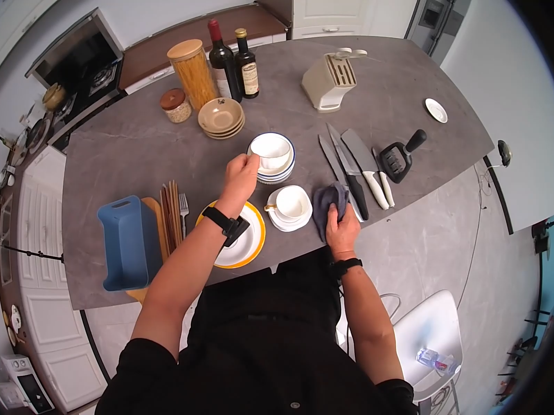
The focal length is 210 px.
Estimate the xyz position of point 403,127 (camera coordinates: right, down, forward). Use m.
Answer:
(0.481, -0.287, 0.652)

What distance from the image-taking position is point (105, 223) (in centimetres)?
45.4

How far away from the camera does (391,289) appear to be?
4.296ft

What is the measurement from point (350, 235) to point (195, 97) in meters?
0.59

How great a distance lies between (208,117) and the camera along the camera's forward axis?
55.1 centimetres

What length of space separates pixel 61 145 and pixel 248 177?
5.418ft

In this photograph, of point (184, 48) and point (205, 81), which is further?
point (205, 81)

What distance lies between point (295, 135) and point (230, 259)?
1.345ft

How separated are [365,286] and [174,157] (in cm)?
64.8

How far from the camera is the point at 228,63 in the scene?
0.50 meters

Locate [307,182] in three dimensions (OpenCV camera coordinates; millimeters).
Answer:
(84, -69, 587)

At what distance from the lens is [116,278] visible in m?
0.44

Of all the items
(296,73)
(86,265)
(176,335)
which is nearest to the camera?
(176,335)

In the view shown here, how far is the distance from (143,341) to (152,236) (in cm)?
35.0

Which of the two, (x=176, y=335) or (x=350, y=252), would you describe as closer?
(x=176, y=335)

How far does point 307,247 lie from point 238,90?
0.53 meters

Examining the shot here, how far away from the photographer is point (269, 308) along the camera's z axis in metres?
0.41

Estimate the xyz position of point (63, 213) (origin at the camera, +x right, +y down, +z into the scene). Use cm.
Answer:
(-87.6, 3.9, 54.4)

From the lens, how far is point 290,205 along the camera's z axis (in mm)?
492

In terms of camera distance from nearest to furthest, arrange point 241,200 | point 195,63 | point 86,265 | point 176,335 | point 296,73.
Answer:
point 176,335 → point 241,200 → point 195,63 → point 86,265 → point 296,73

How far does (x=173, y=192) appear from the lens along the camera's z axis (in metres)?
0.57

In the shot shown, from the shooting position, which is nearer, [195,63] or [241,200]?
[241,200]

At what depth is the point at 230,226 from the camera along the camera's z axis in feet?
1.26
